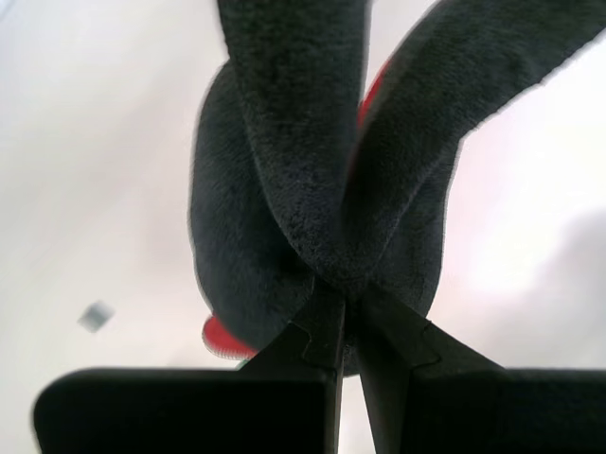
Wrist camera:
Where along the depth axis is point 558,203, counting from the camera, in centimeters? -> 34.1
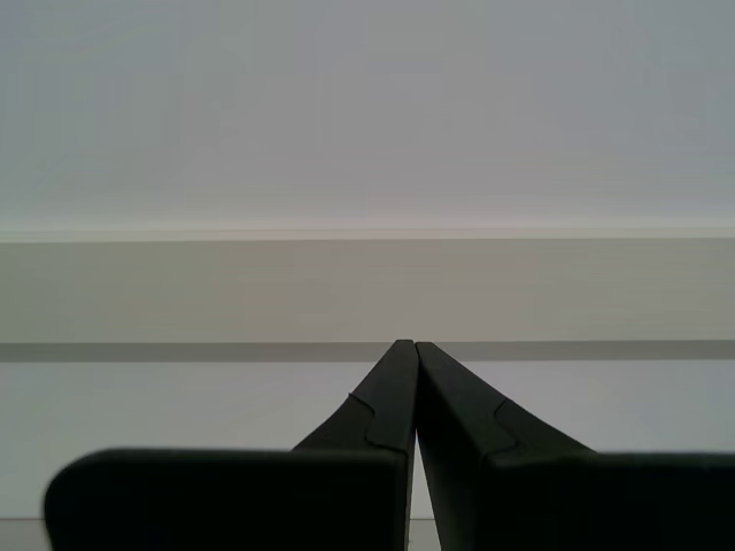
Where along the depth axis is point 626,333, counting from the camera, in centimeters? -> 38.8
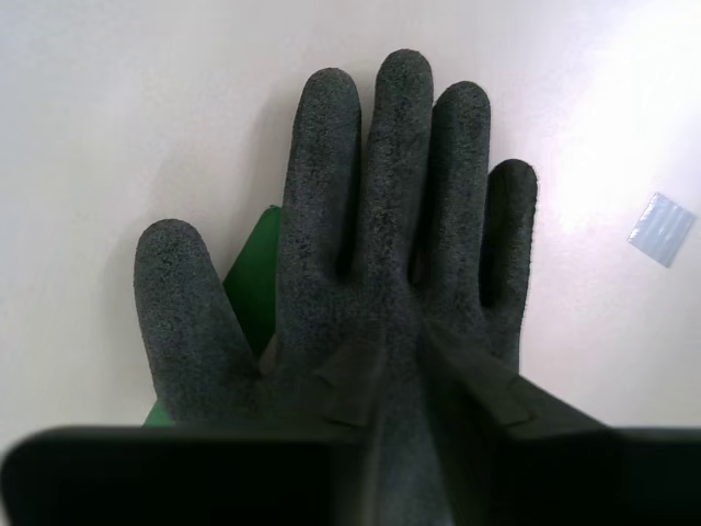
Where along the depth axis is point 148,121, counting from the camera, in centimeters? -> 14.8
